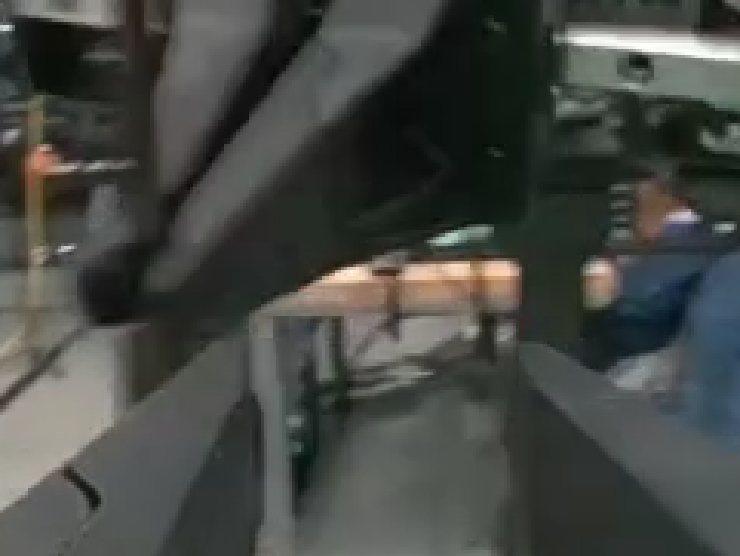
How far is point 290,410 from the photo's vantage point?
91.67 inches

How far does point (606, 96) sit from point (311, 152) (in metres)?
0.062

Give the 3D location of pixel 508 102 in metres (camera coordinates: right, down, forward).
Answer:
(0.023, -0.029, 0.167)

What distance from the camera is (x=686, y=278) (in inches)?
81.77

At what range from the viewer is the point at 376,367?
3103mm

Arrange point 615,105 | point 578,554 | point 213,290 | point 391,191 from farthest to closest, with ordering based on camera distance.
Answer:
point 615,105 → point 391,191 → point 213,290 → point 578,554

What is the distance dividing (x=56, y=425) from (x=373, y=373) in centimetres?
122.4

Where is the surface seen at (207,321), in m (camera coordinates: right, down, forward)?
(-0.023, 0.006, 0.137)

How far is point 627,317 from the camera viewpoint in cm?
203.5

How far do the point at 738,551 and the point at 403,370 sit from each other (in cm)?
307.3

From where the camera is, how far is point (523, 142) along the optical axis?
171 mm

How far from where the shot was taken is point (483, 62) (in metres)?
0.162

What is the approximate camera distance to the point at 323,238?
150mm

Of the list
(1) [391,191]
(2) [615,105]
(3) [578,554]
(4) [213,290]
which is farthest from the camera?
(2) [615,105]

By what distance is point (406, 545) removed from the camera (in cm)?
224.3

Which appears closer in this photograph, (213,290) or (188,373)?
(188,373)

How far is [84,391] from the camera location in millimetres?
3810

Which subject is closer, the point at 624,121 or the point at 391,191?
the point at 391,191

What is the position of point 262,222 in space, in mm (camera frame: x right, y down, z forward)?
(-15, -8, 139)

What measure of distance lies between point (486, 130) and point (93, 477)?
112 millimetres

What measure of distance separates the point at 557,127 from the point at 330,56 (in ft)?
0.153

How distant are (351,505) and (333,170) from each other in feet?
7.657

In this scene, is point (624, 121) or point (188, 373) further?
point (624, 121)
